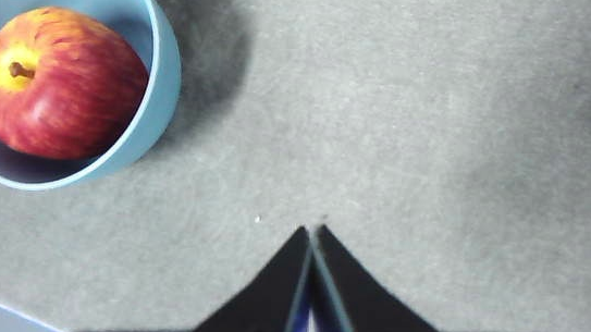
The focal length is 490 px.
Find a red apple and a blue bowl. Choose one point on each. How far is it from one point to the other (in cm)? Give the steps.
Red apple: pixel (61, 83), depth ≈ 22.0 cm
Blue bowl: pixel (158, 58), depth ≈ 22.4 cm
Offset in the image plane ≈ 4.3 cm
Depth offset = 22.4 - 22.0 = 0.4 cm
Distance = sqrt(offset in the image plane^2 + depth offset^2) = sqrt(4.3^2 + 0.4^2) = 4.3 cm
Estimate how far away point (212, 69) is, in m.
0.276
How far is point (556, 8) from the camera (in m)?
0.235
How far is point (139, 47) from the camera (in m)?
0.287
